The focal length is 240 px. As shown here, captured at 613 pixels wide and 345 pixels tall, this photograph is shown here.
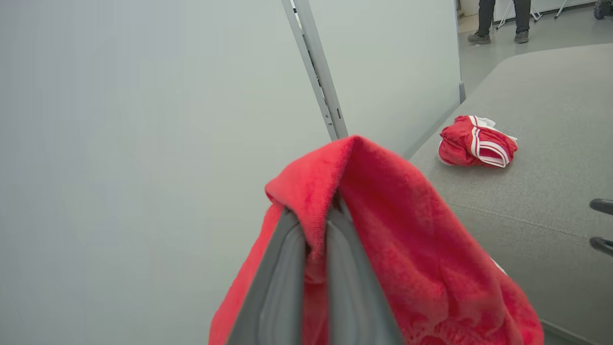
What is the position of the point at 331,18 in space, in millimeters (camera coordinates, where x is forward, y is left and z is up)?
(720, -75, 462)

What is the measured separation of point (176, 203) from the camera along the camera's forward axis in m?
0.563

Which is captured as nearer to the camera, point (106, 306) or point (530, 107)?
point (106, 306)

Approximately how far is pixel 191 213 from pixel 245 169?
0.576 feet

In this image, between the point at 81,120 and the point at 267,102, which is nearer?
the point at 81,120

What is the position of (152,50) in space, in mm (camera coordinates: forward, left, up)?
(482, 313, 249)

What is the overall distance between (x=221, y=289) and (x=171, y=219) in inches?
10.22

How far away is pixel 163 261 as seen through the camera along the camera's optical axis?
1.855 feet

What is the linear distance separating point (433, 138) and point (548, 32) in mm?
2629

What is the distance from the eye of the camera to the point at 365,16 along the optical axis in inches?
31.36

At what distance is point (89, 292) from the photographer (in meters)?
0.481

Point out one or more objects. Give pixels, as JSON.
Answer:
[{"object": "cloth", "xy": [410, 231]}]

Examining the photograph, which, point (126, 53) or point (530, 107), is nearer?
point (126, 53)

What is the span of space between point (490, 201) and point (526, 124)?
0.897 feet

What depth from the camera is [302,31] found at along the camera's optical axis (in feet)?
2.245

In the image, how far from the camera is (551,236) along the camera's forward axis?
38.4 cm

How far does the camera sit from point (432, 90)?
1.114 m

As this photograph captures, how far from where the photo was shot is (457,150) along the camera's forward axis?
1.699 ft
